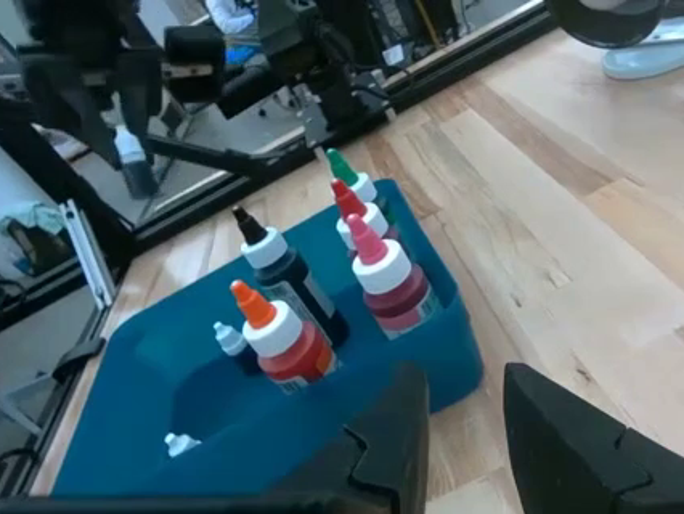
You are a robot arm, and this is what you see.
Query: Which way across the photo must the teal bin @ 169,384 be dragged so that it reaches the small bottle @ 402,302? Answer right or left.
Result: Right.
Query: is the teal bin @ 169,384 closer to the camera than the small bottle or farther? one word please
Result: Farther.
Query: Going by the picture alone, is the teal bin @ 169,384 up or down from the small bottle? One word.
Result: Down.
